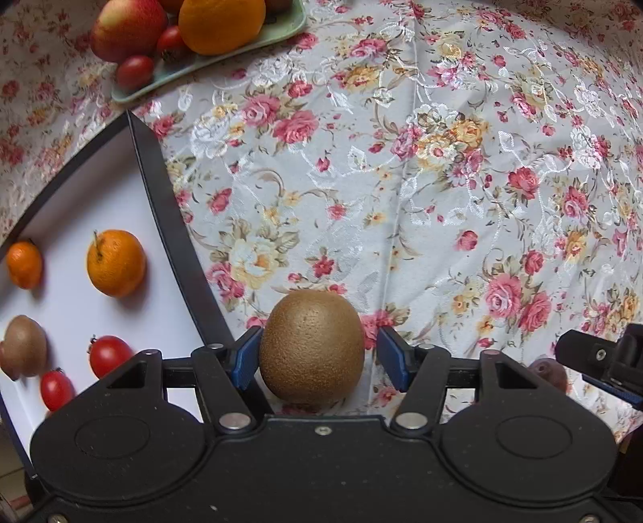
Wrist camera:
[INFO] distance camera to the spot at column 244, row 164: 179 mm
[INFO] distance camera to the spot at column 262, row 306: 168 mm
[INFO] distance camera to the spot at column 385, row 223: 168 mm
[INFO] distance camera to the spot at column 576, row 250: 156 mm
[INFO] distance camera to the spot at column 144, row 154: 145 mm
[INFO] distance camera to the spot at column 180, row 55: 184 mm
